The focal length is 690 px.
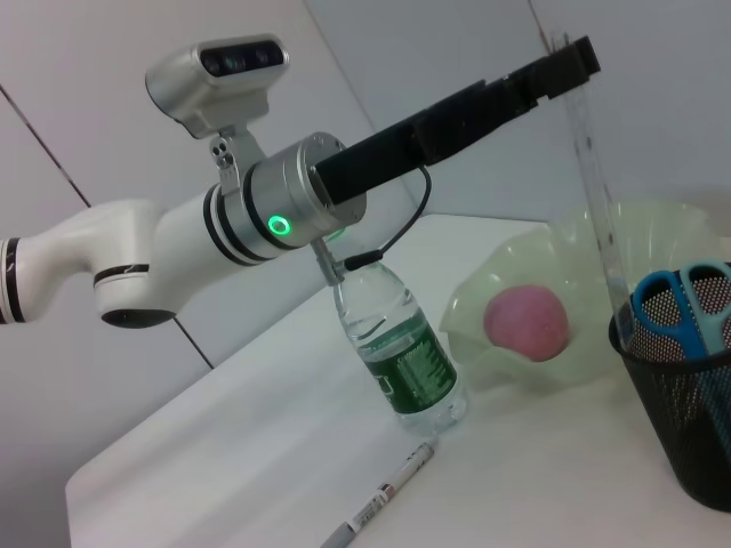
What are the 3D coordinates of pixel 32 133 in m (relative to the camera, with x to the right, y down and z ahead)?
(-0.389, -0.163, 0.797)

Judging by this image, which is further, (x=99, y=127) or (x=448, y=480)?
(x=99, y=127)

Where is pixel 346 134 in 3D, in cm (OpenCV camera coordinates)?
(-3.7, -19.7, 96.2)

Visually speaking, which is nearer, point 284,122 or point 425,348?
point 425,348

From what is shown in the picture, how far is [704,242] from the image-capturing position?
1.703 ft

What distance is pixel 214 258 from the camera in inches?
16.71

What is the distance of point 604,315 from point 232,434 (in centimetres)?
39.5

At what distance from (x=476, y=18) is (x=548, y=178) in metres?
0.177

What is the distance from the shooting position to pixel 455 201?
3.007 feet

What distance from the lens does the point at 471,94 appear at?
0.331 metres

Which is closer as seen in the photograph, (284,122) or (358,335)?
(358,335)

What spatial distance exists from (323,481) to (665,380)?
321 millimetres

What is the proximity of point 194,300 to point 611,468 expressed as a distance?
612 mm

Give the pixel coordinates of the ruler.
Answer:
[593,184]

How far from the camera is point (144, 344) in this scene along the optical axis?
88.3cm

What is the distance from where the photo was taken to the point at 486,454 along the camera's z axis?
49.6cm

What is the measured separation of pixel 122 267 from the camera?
0.444 metres

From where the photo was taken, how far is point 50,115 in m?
0.802
